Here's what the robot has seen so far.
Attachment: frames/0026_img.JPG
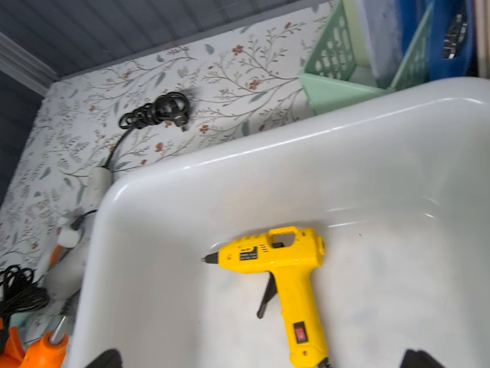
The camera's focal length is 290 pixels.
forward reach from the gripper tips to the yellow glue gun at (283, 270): 15.1cm
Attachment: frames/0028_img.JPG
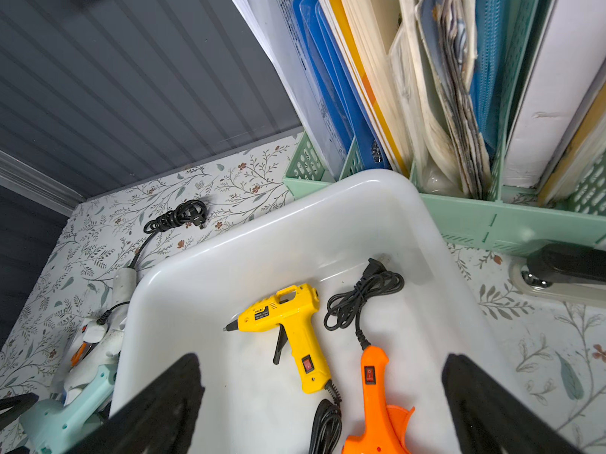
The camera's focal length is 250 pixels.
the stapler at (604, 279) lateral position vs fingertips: 23.3cm right
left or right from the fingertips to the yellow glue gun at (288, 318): left
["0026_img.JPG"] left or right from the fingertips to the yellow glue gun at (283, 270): right
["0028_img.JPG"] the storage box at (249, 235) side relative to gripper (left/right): left
